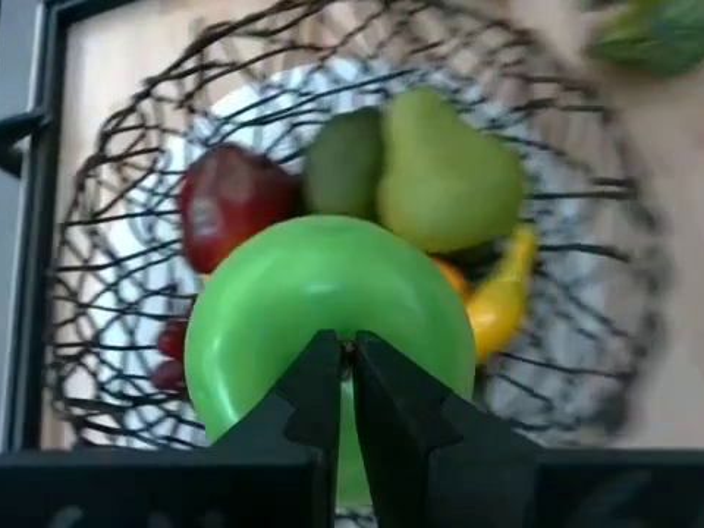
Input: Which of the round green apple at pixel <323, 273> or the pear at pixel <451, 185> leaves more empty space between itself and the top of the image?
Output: the round green apple
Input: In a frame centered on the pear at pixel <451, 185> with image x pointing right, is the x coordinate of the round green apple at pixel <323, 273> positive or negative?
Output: negative
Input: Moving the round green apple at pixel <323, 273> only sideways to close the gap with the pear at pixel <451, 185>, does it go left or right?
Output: right
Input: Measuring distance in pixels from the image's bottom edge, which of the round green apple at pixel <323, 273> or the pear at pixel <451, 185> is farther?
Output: the pear
